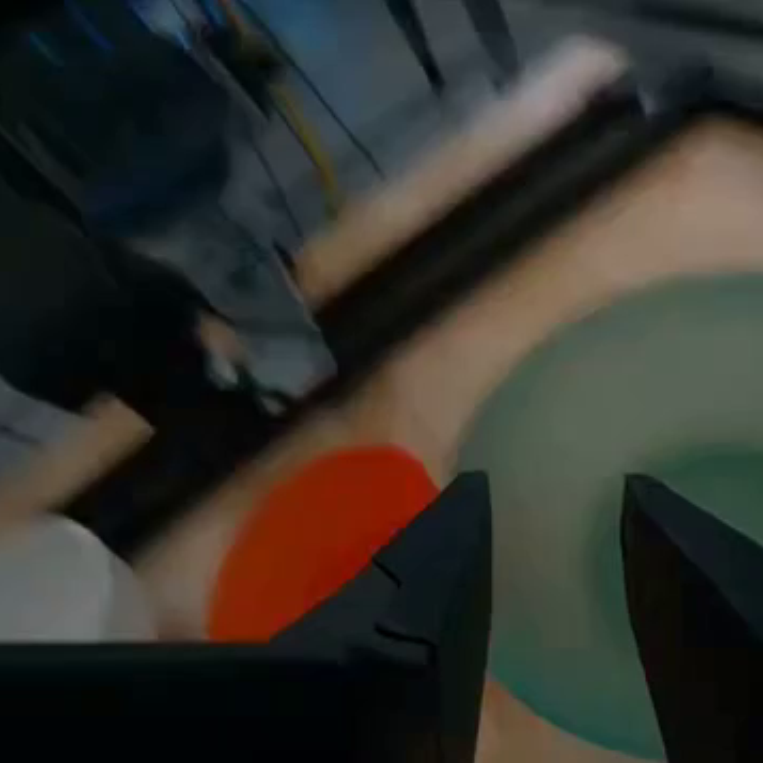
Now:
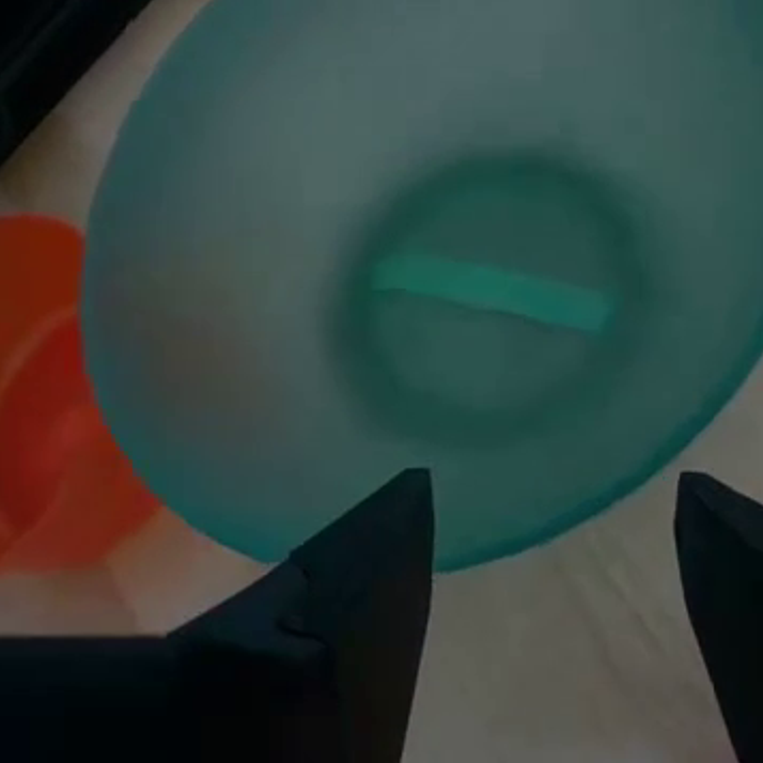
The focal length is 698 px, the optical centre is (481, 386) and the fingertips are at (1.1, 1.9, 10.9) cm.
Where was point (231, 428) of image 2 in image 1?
[517, 627]
